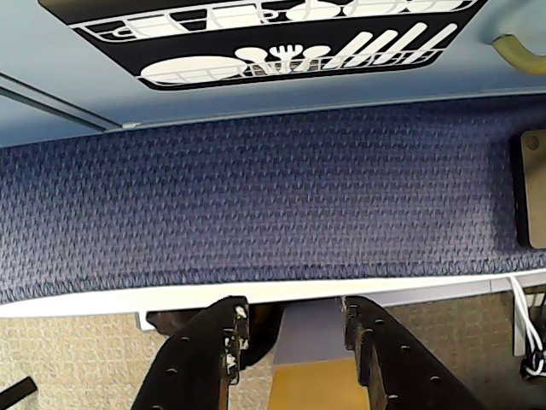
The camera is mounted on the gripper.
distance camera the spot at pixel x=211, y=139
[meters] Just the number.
0.227
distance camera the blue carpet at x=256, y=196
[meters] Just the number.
0.230
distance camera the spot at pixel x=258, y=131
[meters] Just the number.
0.227
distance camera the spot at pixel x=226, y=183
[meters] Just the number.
0.229
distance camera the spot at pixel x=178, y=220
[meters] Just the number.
0.231
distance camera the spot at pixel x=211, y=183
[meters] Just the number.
0.229
